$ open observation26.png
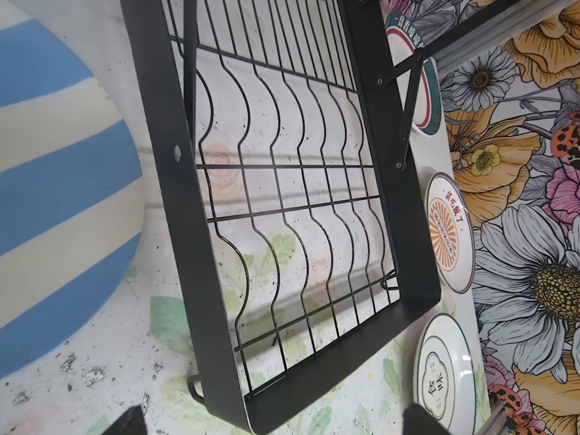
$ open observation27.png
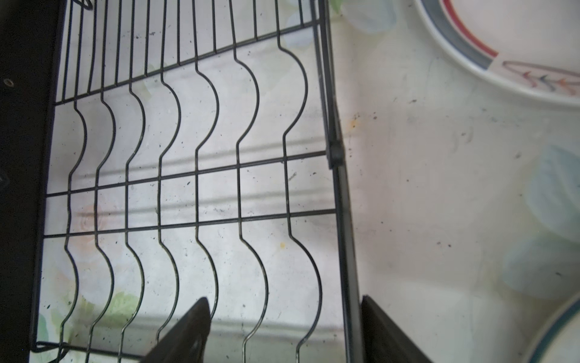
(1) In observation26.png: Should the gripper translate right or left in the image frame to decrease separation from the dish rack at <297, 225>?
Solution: right
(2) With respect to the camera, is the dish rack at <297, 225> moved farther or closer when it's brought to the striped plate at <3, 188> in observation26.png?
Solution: closer
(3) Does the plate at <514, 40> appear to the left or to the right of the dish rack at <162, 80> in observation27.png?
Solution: right
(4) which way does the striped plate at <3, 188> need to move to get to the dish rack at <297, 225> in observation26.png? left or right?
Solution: right
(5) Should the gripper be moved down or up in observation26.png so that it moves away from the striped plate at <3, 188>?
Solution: down
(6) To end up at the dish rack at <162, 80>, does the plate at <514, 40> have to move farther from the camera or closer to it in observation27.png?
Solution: farther
